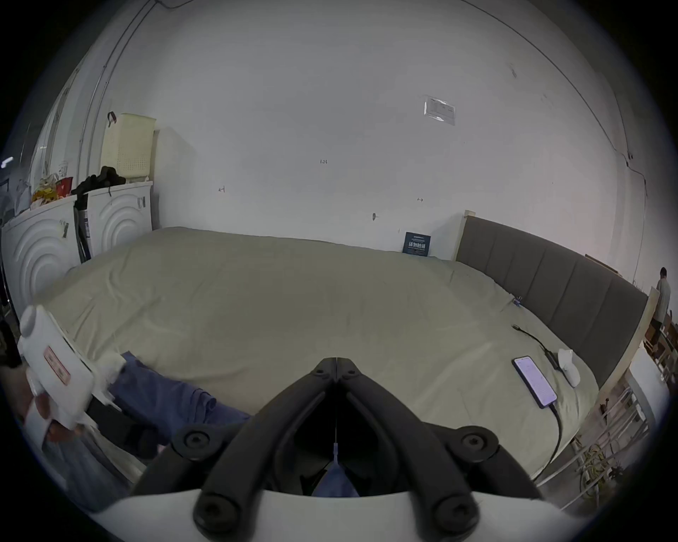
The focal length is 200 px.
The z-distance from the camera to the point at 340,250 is 100 centimetres.
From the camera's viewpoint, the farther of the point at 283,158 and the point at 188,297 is the point at 283,158.
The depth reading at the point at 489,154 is 98 centimetres.
